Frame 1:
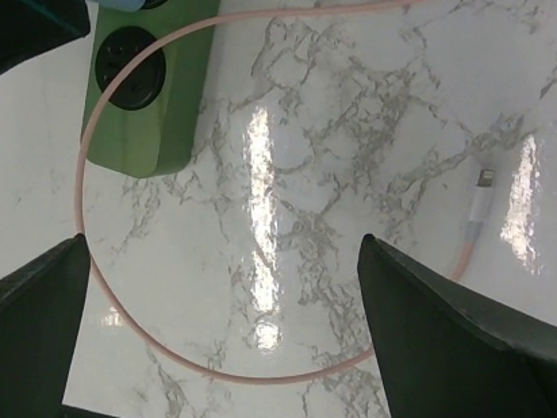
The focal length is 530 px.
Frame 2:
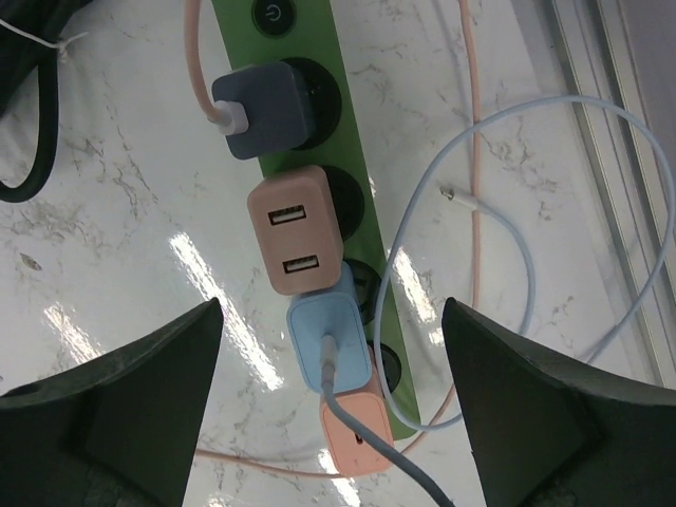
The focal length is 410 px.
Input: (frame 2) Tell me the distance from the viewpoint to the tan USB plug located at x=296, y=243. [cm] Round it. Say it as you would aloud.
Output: fourteen centimetres
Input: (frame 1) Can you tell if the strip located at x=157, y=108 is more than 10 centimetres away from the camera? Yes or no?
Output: yes
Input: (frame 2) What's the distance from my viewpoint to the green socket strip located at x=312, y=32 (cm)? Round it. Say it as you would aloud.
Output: seventeen centimetres
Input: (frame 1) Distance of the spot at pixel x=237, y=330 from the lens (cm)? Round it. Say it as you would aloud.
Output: twenty-seven centimetres
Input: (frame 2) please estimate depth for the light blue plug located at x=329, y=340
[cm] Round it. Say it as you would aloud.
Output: fifteen centimetres
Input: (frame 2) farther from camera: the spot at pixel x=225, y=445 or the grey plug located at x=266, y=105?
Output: the spot at pixel x=225, y=445
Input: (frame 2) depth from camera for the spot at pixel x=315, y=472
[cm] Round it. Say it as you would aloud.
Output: twenty-seven centimetres
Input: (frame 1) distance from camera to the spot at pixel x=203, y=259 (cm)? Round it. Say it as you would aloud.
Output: twenty-seven centimetres
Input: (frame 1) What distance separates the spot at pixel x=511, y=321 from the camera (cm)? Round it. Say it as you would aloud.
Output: nine centimetres
